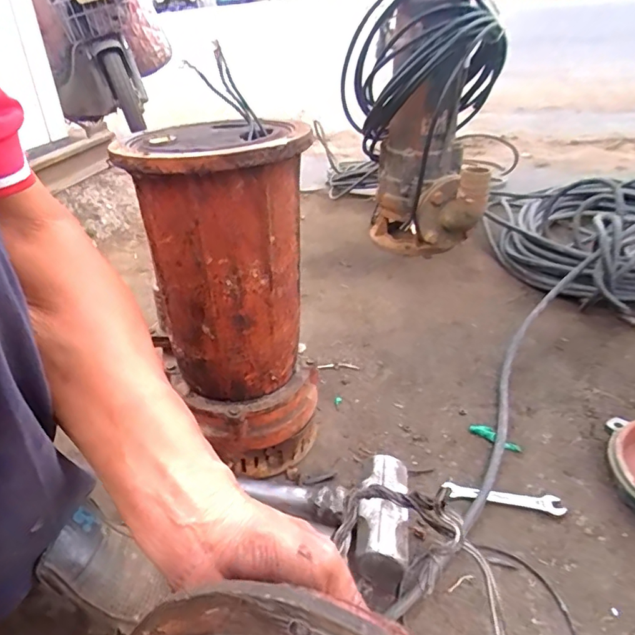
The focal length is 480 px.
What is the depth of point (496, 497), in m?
0.524
